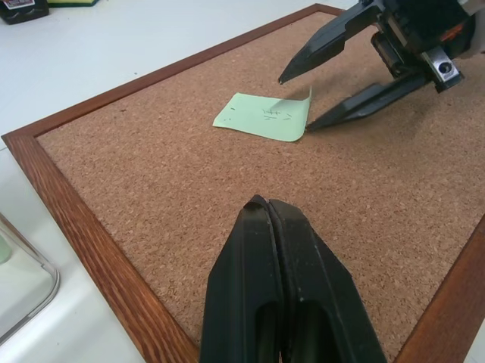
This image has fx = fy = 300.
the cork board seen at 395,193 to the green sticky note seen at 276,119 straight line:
9.9 centimeters
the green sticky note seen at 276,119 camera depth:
22.4 centimeters
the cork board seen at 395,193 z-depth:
17.1 centimeters
